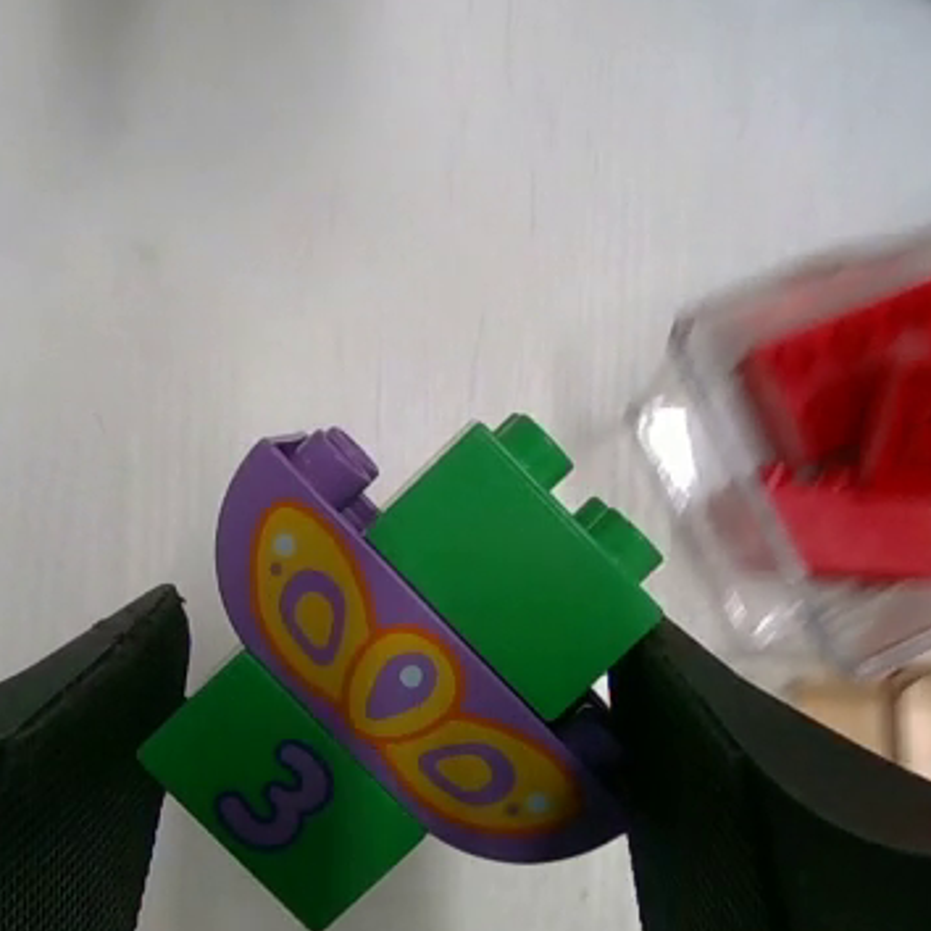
**Question:** Pulling the green brick seen at (214, 756) toward the side edge of the photo it's farthest from: right or left?
A. left B. right
**Answer:** B

**Question:** Suppose the image is mirrored top-to-bottom; is the purple plastic brick seen at (319, 472) then positioned higher in it than the green brick seen at (214, 756)?
A. no B. yes
**Answer:** A

